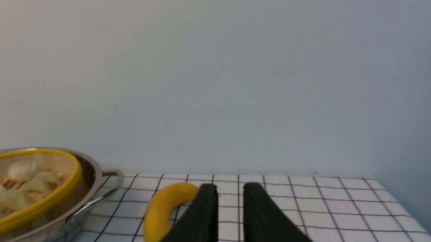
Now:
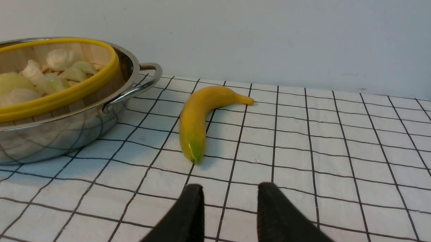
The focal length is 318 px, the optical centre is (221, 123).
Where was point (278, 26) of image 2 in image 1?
[233, 123]
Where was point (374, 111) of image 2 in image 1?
[328, 194]
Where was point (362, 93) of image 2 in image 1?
[316, 177]
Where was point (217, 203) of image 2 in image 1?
out of view
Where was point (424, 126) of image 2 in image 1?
[374, 205]
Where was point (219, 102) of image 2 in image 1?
[183, 199]
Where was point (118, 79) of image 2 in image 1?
[81, 187]
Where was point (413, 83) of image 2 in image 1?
[358, 164]
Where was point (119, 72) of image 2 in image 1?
[82, 180]
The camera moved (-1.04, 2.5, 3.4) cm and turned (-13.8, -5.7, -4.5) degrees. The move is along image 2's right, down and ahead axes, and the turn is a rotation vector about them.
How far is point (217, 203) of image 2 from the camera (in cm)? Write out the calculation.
Match in image 1: out of view, so can't triangulate
Depth ~ 33.5 cm
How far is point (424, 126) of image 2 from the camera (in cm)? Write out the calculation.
Match in image 1: (374, 205)
Lens distortion: small
Without the rotation = (374, 205) rotated by (13.8, 5.7, 4.5) degrees = (404, 142)
Disparity in x = 404 - 424 = -20 px
Pixels from centre = 404 - 221 = 183 px
Depth = (focal length * move right - pixels from centre * move ahead) / disparity = (318 * (-1.04) - 183 * 3.4) / (-20) = (-330.72 - 622.2) / (-20) = -952.92 / (-20) = 47.6 cm
